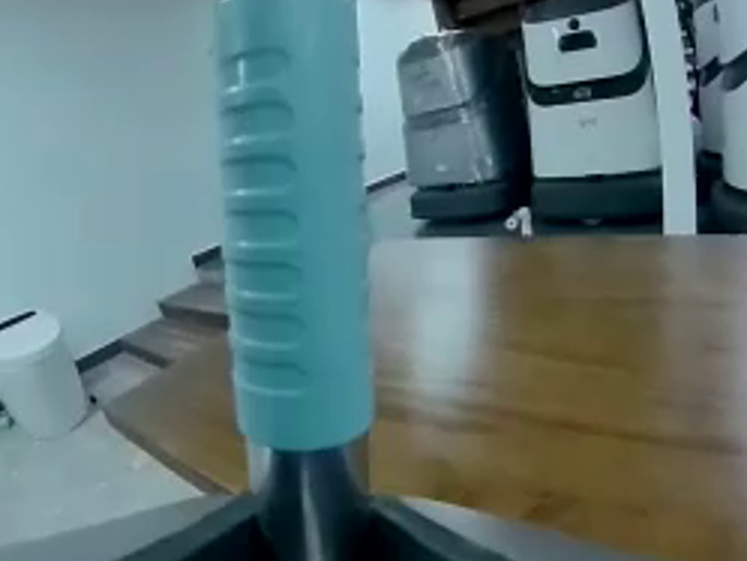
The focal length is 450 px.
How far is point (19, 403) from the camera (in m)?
1.772
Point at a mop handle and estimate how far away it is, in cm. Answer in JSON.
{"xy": [283, 16], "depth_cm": 7.5}
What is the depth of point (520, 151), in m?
2.352
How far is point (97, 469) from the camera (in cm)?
159.1
